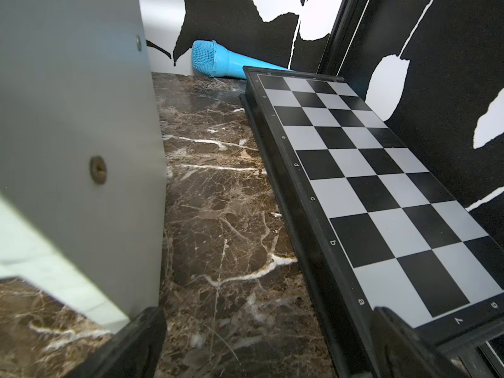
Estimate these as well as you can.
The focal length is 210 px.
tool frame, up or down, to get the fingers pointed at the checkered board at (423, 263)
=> Down.
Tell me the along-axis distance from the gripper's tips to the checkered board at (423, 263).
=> Roughly 2.5 inches.
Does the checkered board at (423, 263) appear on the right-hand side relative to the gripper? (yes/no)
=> yes
